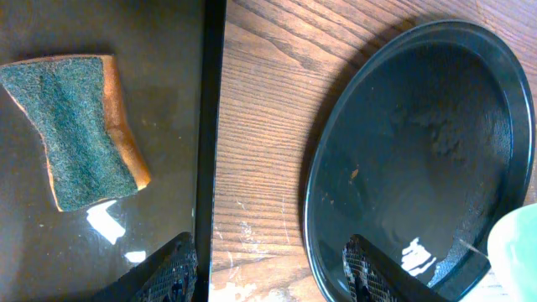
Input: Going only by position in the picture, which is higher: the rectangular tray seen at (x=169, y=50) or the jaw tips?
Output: The rectangular tray seen at (x=169, y=50) is higher in the picture.
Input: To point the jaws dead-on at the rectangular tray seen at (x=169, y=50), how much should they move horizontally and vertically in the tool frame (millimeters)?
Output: Move 72 millimeters left and 51 millimeters up.
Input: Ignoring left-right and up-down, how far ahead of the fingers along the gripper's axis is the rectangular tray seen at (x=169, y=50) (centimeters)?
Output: Estimated 14 centimeters.
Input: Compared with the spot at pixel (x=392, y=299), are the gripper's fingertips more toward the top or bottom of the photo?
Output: The gripper's fingertips are closer to the top edge than the spot at pixel (x=392, y=299).
